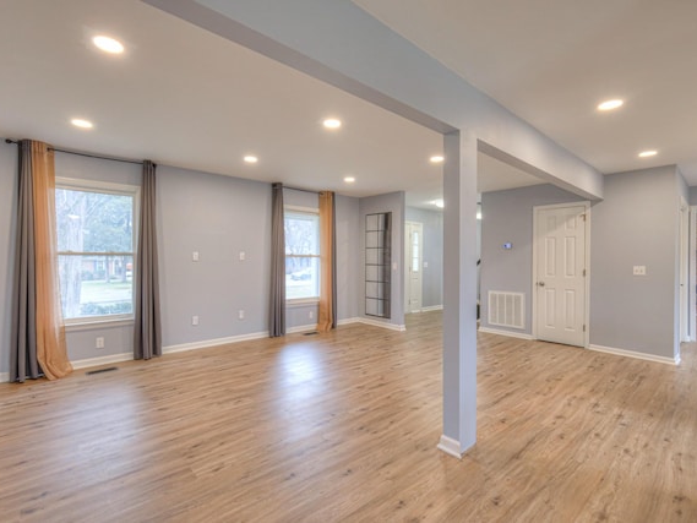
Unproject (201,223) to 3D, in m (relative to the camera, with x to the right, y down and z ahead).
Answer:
(-2.24, -0.58, 5.13)

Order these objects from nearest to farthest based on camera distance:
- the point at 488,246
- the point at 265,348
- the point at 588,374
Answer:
1. the point at 588,374
2. the point at 265,348
3. the point at 488,246

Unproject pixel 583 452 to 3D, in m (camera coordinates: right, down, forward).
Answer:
(1.68, 1.37, 2.48)

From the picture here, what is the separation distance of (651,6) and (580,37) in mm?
300

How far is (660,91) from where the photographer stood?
259cm

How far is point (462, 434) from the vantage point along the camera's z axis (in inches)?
95.3

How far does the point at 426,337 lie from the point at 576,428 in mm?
3232

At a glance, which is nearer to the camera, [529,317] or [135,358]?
[135,358]

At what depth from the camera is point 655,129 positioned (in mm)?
3333

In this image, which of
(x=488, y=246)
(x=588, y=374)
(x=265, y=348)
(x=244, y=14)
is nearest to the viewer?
(x=244, y=14)

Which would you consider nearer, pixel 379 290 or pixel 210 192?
pixel 210 192

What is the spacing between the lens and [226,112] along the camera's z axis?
2942 millimetres

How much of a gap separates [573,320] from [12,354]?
7.41m

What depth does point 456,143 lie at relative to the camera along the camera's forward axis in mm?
2411

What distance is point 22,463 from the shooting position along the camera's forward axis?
2.21 metres

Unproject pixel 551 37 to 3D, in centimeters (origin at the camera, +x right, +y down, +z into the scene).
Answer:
(115, -127, 196)

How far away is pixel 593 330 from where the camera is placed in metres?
5.25

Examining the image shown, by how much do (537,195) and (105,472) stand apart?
6424mm

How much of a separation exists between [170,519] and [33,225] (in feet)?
12.2

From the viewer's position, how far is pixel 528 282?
589cm

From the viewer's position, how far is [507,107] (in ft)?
9.30

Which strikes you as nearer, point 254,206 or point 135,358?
point 135,358

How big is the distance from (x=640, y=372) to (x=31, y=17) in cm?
637
